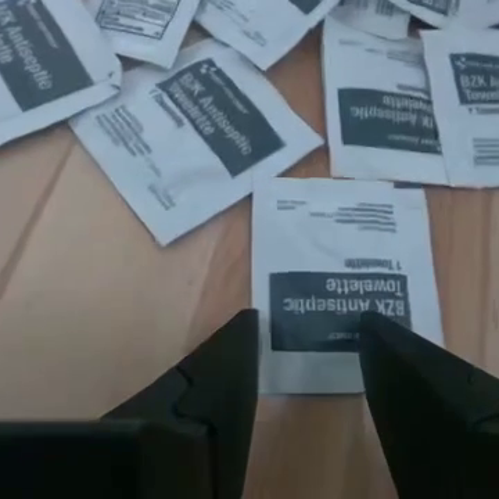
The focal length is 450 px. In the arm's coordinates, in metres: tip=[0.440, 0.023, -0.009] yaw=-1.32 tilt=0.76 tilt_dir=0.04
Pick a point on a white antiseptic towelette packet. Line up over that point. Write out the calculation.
White antiseptic towelette packet: at (341, 264)
Spot straight below the gripper: (305, 330)
Gap right in the image: about 0.010 m
Gap up in the image: about 0.018 m
Image right, in the arm's axes = (cos(yaw), sin(yaw)) = (cos(-1.32), sin(-1.32)) = (0.248, -0.969)
Image up, in the arm's axes = (-sin(yaw), cos(yaw)) = (0.969, 0.248)
Move = gap right * image right + gap up * image up = 0.010 * (0.248, -0.969) + 0.018 * (0.969, 0.248) = (0.020, -0.005) m
Goal = tip + move = (0.440, 0.023) + (0.020, -0.005) = (0.460, 0.018) m
Distance to move = sqrt(0.020^2 + (-0.005)^2) = 0.021 m
Lined up already (within 0.02 m)? 0.021 >= 0.02, so no
